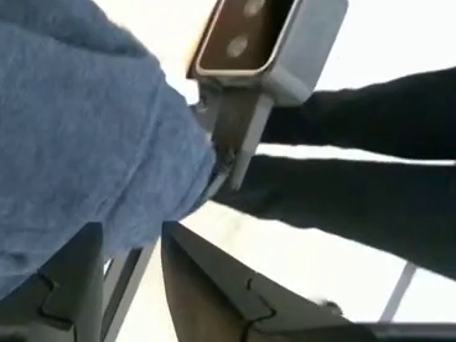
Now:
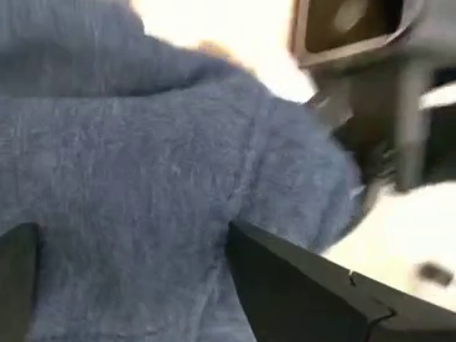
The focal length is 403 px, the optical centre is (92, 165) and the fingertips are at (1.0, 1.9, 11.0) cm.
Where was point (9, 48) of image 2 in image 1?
out of view
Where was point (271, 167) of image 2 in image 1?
[165, 131]
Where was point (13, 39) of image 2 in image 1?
out of view
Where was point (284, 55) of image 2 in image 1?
[183, 65]
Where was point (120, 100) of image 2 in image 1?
[55, 41]
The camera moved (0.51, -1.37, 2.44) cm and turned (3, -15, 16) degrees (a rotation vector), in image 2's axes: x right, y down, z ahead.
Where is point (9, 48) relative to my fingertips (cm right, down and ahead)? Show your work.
Same point in image 1: out of view, so can't triangulate
Depth by eye ≈ 11.2 cm
Right of the camera = (x − centre x) × depth ÷ focal length = (9 − 92) × 11.2 ÷ 403 = -2.3 cm
Down from the camera = (y − centre y) × depth ÷ focal length = (48 − 165) × 11.2 ÷ 403 = -3.3 cm
Offset = (right, down, depth) − fingertips = (-2.3, -3.3, 11.2) − (1.0, 1.9, 11.0) = (-3.3, -5.2, 0.2) cm
Between the fingers? no
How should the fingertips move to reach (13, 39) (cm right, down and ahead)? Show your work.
Same point in image 1: out of view, so can't triangulate
Depth by eye ≈ 11.1 cm
Right of the camera = (x − centre x) × depth ÷ focal length = (13 − 92) × 11.1 ÷ 403 = -2.2 cm
Down from the camera = (y − centre y) × depth ÷ focal length = (39 − 165) × 11.1 ÷ 403 = -3.5 cm
Offset = (right, down, depth) − fingertips = (-2.2, -3.5, 11.1) − (1.0, 1.9, 11.0) = (-3.2, -5.4, 0.1) cm
Between the fingers? no
